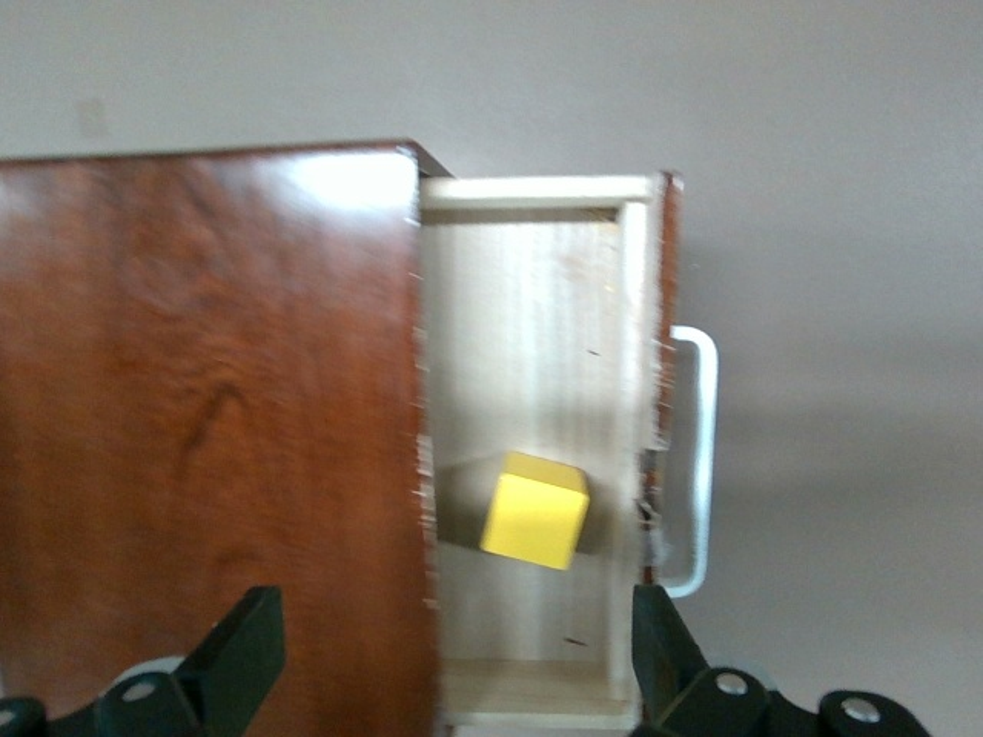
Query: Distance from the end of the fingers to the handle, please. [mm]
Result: Approximately 247 mm
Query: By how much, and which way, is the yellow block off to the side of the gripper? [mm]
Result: Right: 35 mm
